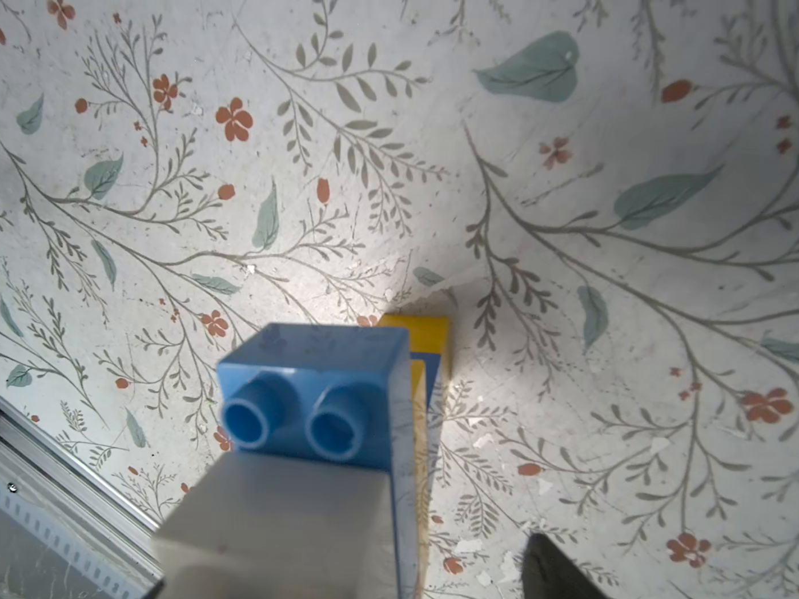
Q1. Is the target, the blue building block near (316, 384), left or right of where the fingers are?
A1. left

